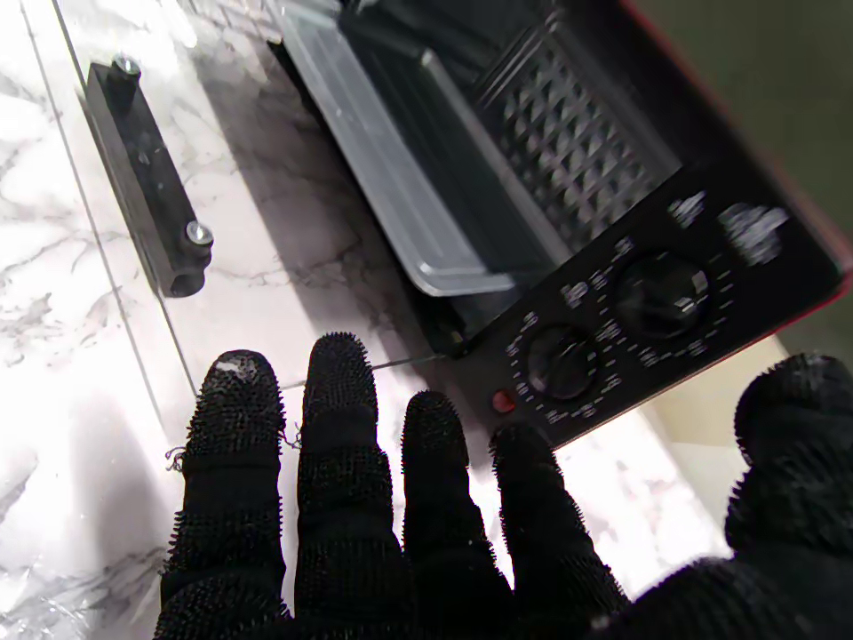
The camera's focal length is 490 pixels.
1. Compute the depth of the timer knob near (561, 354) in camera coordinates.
23.5 centimetres
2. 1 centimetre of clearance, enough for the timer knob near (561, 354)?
no
